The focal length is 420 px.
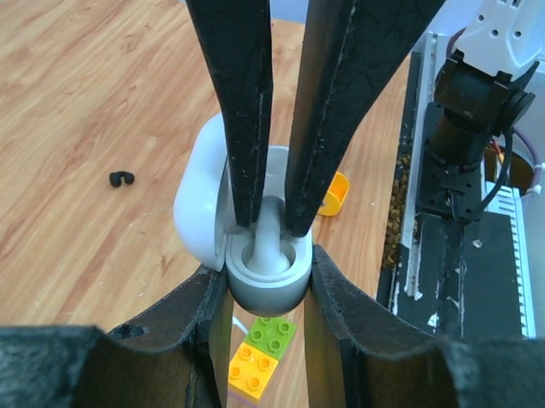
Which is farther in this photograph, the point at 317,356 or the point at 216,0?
the point at 317,356

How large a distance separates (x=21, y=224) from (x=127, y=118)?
0.605 ft

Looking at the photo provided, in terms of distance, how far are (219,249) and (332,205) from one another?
1.090 feet

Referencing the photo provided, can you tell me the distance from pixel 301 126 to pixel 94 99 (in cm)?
54.1

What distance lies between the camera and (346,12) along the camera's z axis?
0.067 metres

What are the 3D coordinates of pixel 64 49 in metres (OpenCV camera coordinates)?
(-0.315, -0.235, 0.627)

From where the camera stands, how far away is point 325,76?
0.076m

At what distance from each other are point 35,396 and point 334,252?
0.399 m

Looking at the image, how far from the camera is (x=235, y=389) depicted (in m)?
0.304

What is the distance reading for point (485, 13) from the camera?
0.359 m

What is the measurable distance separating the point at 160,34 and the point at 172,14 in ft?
0.215

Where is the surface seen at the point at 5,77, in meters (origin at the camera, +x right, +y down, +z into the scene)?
(-0.375, -0.178, 0.578)

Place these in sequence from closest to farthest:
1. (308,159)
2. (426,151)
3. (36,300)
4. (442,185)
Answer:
1. (308,159)
2. (36,300)
3. (442,185)
4. (426,151)

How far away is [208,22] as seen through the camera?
0.069 m

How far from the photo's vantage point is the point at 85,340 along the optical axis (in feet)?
0.112

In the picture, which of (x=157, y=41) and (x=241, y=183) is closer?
(x=241, y=183)

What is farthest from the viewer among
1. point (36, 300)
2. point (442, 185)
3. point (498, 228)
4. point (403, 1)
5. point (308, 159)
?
point (442, 185)

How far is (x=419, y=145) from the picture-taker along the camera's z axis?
0.532 metres

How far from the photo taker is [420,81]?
629mm

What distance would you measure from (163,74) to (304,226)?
21.74 inches

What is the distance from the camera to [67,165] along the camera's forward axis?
1.571 ft

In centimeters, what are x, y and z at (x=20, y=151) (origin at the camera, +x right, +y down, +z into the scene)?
(-29.8, -6.3, 49.0)

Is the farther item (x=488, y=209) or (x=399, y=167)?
(x=399, y=167)
